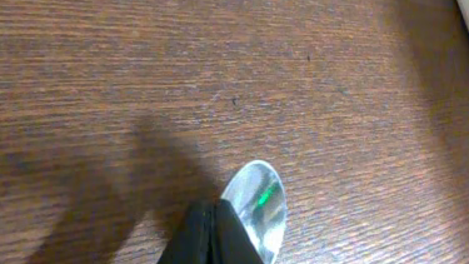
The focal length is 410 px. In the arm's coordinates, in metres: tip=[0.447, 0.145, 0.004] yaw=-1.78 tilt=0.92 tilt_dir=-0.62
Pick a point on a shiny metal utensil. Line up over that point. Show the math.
Shiny metal utensil: at (255, 189)
Where the gripper would land: (179, 221)
Error right in the image ≈ 0.025 m
Error up in the image ≈ 0.009 m
Image right, in the arm's axes = (cos(yaw), sin(yaw)) = (cos(-1.78), sin(-1.78)) = (-0.208, -0.978)
Image up, in the arm's axes = (-sin(yaw), cos(yaw)) = (0.978, -0.208)
Move = error right * image right + error up * image up = 0.025 * (-0.208, -0.978) + 0.009 * (0.978, -0.208) = (0.004, -0.026) m
Goal = tip + move = (0.447, 0.145) + (0.004, -0.026) = (0.451, 0.119) m
Distance to move = sqrt(0.004^2 + (-0.026)^2) = 0.026 m
Lined up already (within 0.02 m)? 0.026 >= 0.02, so no
